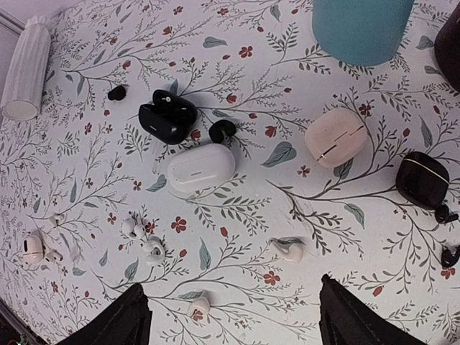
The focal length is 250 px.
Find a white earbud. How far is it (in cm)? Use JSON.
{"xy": [290, 249], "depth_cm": 20.3}
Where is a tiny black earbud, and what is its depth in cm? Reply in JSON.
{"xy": [117, 93], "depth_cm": 28.4}
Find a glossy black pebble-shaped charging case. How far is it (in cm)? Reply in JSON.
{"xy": [422, 179], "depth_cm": 16.7}
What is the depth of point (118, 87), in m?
0.283
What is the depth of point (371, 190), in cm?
19.6
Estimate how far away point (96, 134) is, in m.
0.296
